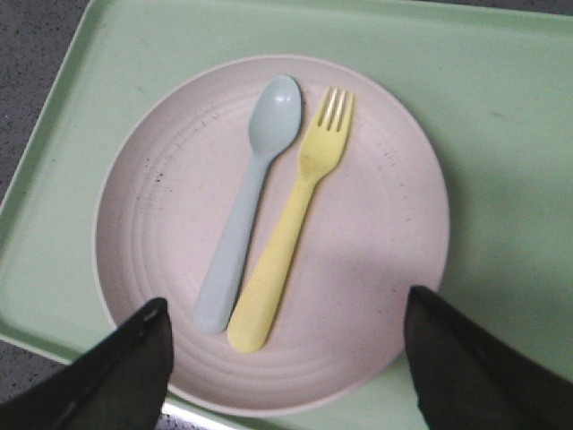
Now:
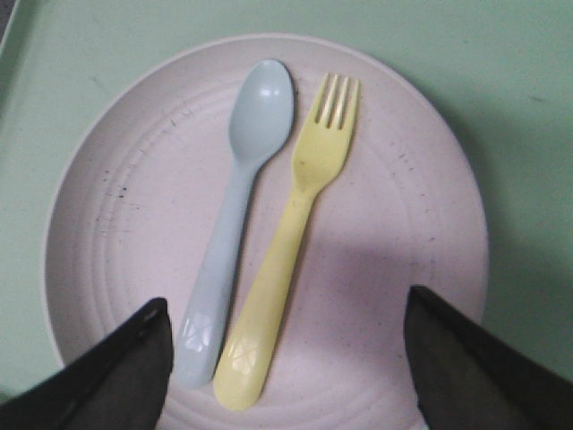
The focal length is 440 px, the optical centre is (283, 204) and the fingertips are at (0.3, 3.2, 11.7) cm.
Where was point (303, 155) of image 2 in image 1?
[308, 151]
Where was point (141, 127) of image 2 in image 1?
[177, 126]
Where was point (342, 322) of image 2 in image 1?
[334, 285]
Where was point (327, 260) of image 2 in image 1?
[323, 236]
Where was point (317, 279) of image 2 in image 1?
[315, 250]
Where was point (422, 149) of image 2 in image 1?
[402, 148]
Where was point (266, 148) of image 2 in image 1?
[278, 144]
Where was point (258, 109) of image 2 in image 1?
[272, 114]
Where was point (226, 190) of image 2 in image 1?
[243, 178]
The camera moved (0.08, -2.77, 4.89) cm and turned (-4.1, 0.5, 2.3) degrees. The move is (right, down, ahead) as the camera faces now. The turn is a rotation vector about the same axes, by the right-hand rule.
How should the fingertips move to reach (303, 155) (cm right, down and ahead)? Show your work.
Match in image 1: (308, 151)
Lens distortion: small
Without the rotation = (308, 151) rotated by (4.1, -0.5, -2.3) degrees = (302, 118)
Parallax in y = 118 - 155 = -37 px
Pixels from centre = 118 - 204 = -86 px
Depth = (focal length × move down - pixels from centre × move ahead) / parallax = (440 × (-2.77) - (-86) × 4.89) / (-37) = (-1218.8 - (-420.54)) / (-37) = -798.26 / (-37) = 21.6 cm
Right of the camera = (x - centre x) × depth / focal length = (303 - 283) × 21.6 / 440 = 1.0 cm
Down from the camera = (y - centre y) × depth / focal length = (155 - 204) × 21.6 / 440 = -2.4 cm
Offset = (right, down, depth) - fingertips = (1.0, -2.4, 21.6) - (0.3, 3.2, 11.7) = (0.7, -5.6, 9.9) cm
Between the fingers? no
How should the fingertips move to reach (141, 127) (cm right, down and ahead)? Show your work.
Match in image 1: (177, 126)
Lens distortion: small
Without the rotation = (177, 126) rotated by (4.1, -0.5, -2.3) degrees = (168, 97)
Parallax in y = 97 - 127 = -30 px
Pixels from centre = 97 - 204 = -107 px
Depth = (focal length × move down - pixels from centre × move ahead) / parallax = (440 × (-2.77) - (-107) × 4.89) / (-30) = (-1218.8 - (-523.23)) / (-30) = -695.57 / (-30) = 23.2 cm
Right of the camera = (x - centre x) × depth / focal length = (141 - 283) × 23.2 / 440 = -7.5 cm
Down from the camera = (y - centre y) × depth / focal length = (127 - 204) × 23.2 / 440 = -4.1 cm
Offset = (right, down, depth) - fingertips = (-7.5, -4.1, 23.2) - (0.3, 3.2, 11.7) = (-7.8, -7.3, 11.5) cm
Between the fingers? no
